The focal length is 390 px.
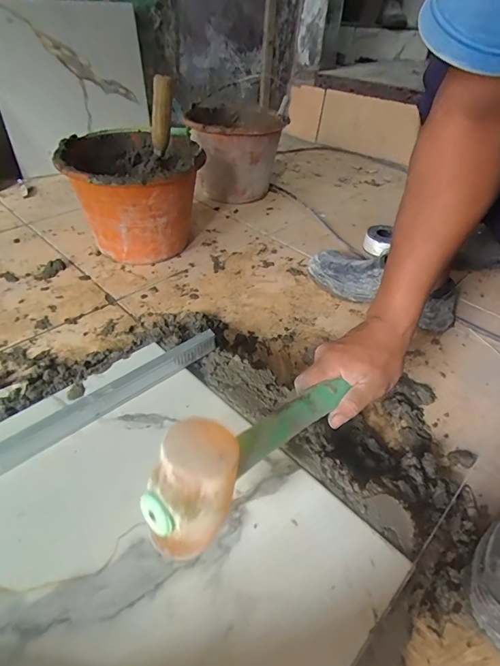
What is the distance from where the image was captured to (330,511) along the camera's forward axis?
1.234 feet

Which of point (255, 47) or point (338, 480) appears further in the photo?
point (255, 47)

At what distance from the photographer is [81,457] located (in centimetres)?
40.7

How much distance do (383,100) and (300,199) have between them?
58.4cm

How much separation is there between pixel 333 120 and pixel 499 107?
128.5 centimetres

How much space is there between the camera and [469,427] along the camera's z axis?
53.9cm

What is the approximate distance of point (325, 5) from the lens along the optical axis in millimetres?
1319

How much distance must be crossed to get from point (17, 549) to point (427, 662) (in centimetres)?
37.0

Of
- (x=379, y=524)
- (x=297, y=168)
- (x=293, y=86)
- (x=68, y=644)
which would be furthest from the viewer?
(x=293, y=86)

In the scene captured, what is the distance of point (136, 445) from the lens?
0.421 m

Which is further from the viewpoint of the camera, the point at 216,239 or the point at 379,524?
the point at 216,239

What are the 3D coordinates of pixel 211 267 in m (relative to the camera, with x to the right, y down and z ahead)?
(-0.080, -0.135, 0.811)

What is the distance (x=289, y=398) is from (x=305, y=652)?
0.797 ft

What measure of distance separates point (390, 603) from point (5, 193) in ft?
4.041

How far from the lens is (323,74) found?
1439mm

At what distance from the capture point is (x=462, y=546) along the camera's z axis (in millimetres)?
410

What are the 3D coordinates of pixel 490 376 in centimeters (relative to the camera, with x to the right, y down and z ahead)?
(37.9, 6.9, 61.7)

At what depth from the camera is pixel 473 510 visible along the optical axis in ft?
1.447

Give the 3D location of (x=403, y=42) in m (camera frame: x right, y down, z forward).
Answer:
(0.733, -1.386, 1.865)

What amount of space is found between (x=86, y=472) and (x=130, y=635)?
0.153 m

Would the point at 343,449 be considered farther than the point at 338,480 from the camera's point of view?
Yes

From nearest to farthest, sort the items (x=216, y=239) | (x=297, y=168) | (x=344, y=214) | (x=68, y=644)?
(x=68, y=644)
(x=216, y=239)
(x=344, y=214)
(x=297, y=168)

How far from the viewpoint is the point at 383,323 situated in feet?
1.302
